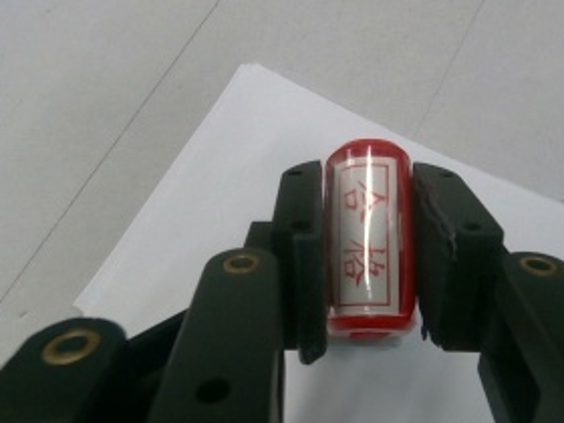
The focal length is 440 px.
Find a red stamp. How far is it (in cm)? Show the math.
Position in the image: (367, 242)
Edges: (366, 139), (373, 336)
Apparent size = √((373 - 366)² + (336 - 139)²) = 197 px
Actual size ≈ 4.9 cm
Distance = focal length × actual size / apparent size = 440 × 4.9 / 197 = 10.9 cm
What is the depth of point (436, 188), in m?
0.101
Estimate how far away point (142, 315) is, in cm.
13.3
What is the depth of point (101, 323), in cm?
6.6
